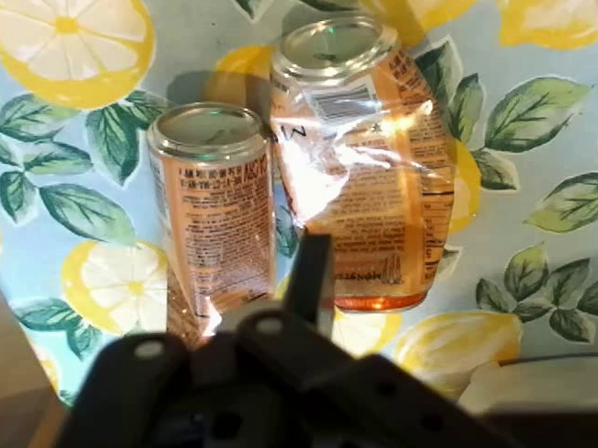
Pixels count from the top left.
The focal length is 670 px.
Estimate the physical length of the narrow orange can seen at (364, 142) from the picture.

About 146 mm

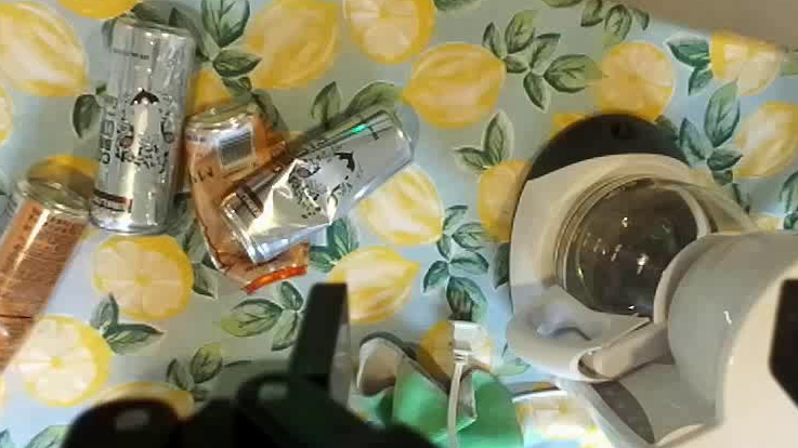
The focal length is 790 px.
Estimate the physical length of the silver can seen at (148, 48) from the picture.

About 153 mm

